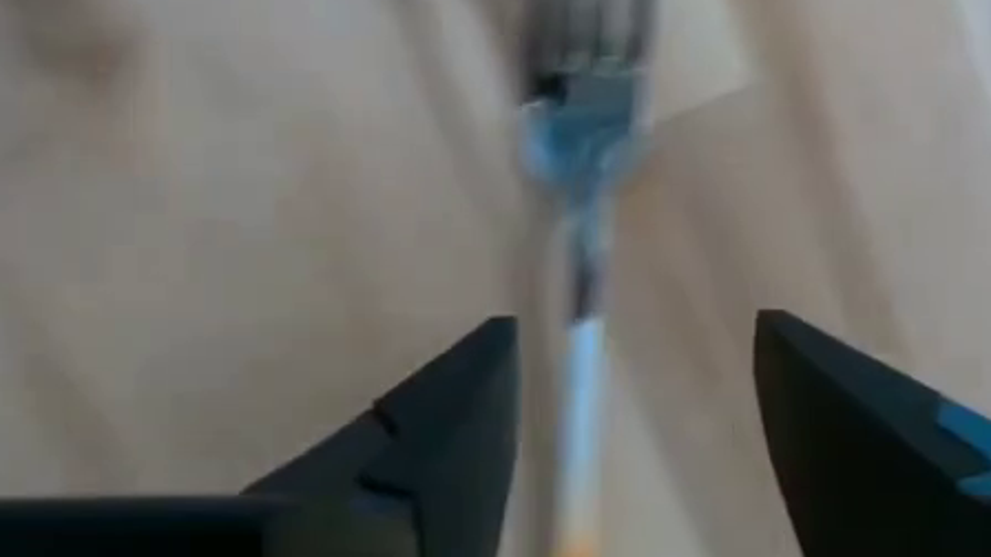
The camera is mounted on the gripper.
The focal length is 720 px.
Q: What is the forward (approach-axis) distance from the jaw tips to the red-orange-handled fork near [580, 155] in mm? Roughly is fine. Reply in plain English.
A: Looking down the gripper's axis, the fingertips are behind the red-orange-handled fork near [580, 155] by 35 mm.
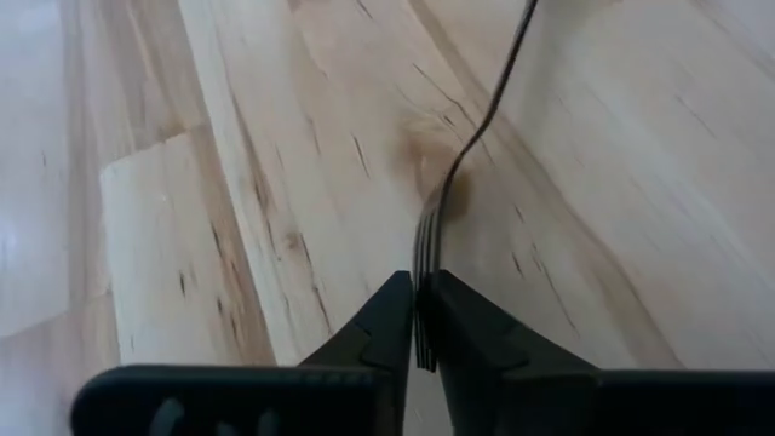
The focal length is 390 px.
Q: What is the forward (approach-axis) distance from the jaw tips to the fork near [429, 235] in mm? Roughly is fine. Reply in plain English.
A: Looking down the gripper's axis, the fingertips are behind the fork near [429, 235] by 12 mm.
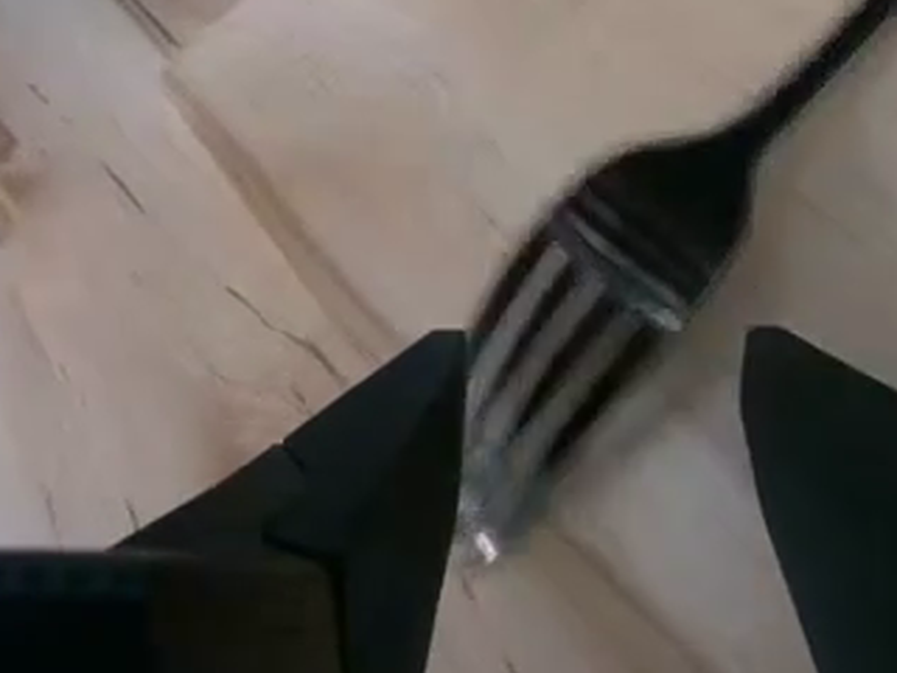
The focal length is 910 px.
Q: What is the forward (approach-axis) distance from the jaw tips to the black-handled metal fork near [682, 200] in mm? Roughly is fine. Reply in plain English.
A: Looking down the gripper's axis, the fingertips are behind the black-handled metal fork near [682, 200] by 9 mm.
